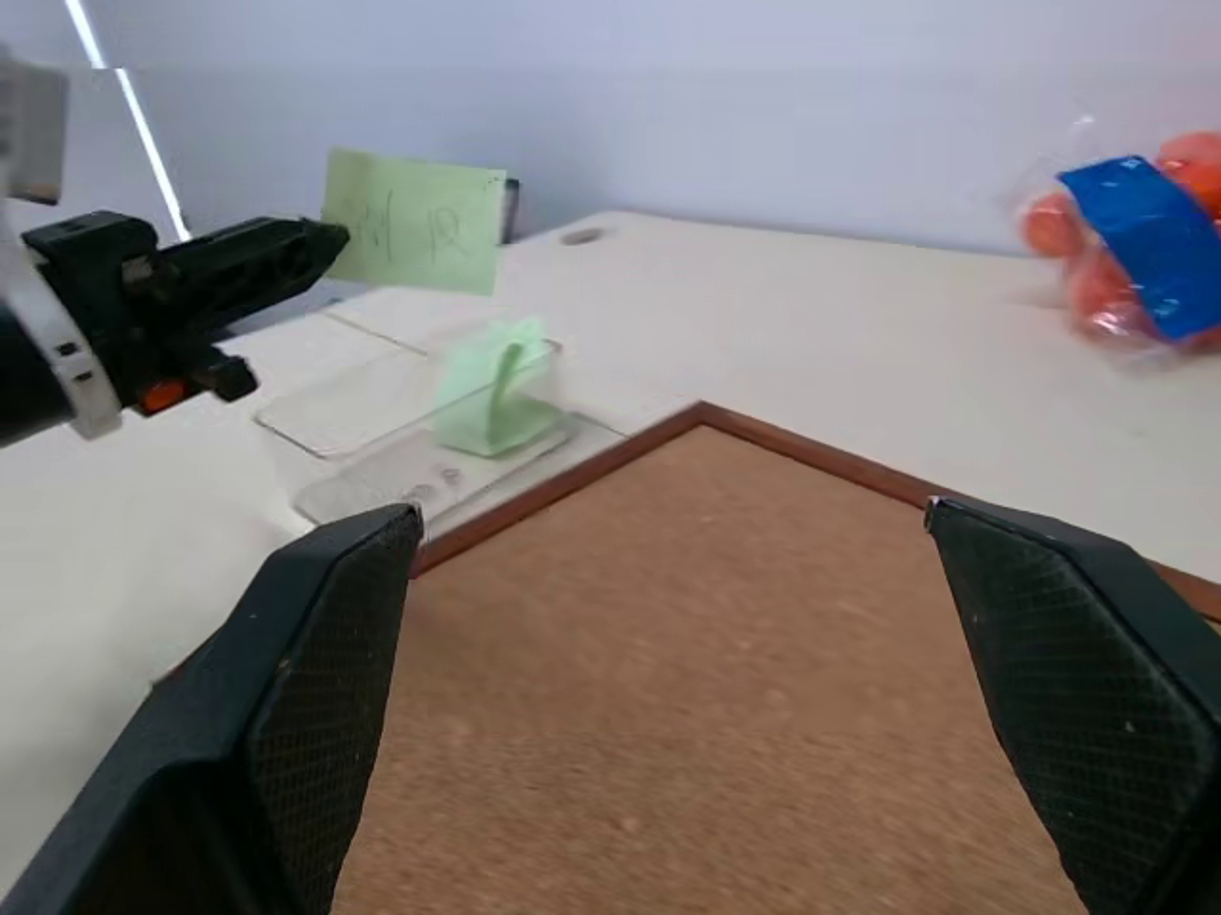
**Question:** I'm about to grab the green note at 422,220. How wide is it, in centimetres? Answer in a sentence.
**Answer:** Side to side, the width of the green note at 422,220 is about 5 cm.

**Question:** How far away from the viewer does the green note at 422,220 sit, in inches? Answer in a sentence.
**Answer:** The green note at 422,220 is at a depth of 12 in.

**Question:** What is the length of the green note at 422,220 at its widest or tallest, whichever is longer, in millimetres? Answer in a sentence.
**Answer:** Taking its longest dimension, the green note at 422,220 measures about 71 mm.

